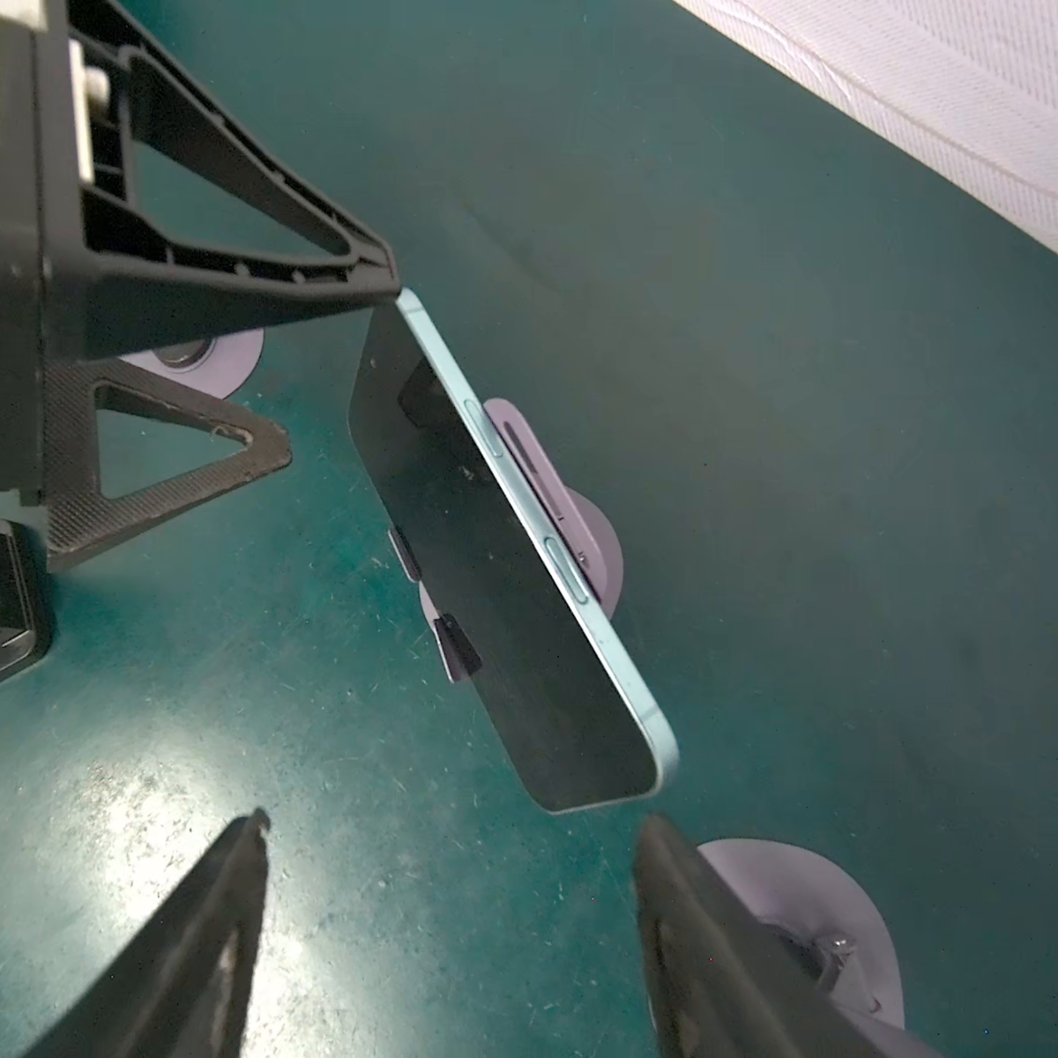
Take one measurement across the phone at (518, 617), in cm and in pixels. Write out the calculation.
Actual span ≈ 14.4 cm
Edge pixels: (364, 348), (622, 799)
Apparent span = √((622 − 364)² + (799 − 348)²) = 520 px
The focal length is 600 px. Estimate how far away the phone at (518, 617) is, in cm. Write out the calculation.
Distance = focal length × actual span / apparent span = 600 × 14.4 / 520 = 16.6 cm
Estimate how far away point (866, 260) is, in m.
0.275
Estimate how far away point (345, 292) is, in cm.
12.9
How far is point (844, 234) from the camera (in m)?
0.281
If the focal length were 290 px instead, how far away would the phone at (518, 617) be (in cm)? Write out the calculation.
Distance = focal length × actual span / apparent span = 290 × 14.4 / 520 = 8.0 cm
